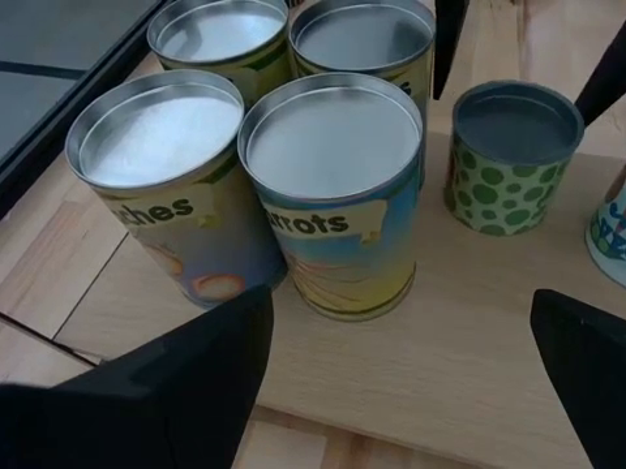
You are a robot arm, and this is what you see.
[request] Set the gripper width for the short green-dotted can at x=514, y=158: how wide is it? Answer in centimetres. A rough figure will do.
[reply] The short green-dotted can at x=514, y=158: about 6 centimetres.
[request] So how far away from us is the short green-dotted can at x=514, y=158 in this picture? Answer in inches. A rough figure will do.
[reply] Roughly 8 inches from the viewpoint.
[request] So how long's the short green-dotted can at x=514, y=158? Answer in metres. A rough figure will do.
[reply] It's 0.08 metres long.
